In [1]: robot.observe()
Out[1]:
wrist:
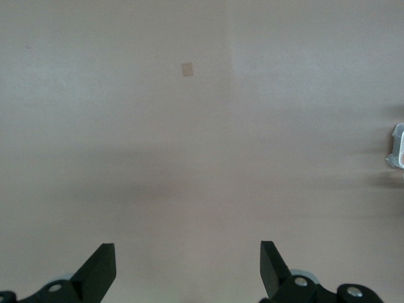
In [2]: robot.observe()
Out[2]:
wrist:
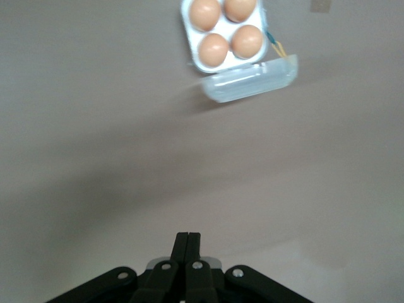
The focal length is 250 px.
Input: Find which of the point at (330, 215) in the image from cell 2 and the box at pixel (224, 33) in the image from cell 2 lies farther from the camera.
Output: point at (330, 215) in the image from cell 2
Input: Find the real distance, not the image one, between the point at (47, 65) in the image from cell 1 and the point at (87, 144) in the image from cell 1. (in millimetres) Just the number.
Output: 201
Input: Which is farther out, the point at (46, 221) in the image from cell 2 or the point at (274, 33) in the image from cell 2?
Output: point at (46, 221) in the image from cell 2
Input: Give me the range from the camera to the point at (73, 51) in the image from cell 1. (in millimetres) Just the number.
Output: 567
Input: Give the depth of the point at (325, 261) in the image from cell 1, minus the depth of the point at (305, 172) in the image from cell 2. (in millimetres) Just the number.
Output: 187
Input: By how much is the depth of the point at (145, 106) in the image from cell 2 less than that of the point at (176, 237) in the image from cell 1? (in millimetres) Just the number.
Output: 260
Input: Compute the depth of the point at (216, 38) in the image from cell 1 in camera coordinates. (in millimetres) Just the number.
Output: 544
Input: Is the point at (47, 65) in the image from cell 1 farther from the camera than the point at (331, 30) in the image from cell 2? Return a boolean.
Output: True
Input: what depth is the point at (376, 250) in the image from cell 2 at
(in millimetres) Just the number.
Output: 515
